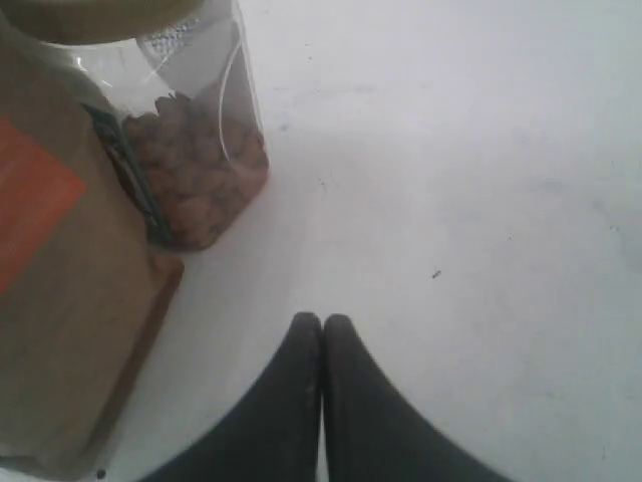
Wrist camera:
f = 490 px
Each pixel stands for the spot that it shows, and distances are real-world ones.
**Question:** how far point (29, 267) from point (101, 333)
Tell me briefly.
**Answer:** Around 51 millimetres.

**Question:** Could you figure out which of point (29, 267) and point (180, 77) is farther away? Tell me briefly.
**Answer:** Point (180, 77) lies farther out.

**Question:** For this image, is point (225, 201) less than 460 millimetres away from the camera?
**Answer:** Yes

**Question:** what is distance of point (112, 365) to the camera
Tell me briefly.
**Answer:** That's 241 millimetres.

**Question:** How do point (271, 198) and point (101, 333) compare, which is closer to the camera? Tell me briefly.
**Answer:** The closer one is point (101, 333).

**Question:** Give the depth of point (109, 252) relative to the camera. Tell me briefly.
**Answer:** The camera is 232 millimetres from point (109, 252).

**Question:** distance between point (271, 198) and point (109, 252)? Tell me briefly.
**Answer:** My estimate is 132 millimetres.

